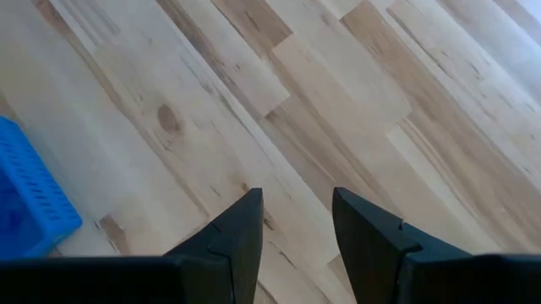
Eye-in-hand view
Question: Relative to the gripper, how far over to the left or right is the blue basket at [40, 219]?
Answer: 7.4 in to the left.

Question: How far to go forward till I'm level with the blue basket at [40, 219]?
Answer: 3.1 in.

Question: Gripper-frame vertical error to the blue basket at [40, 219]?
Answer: 2.5 in down.

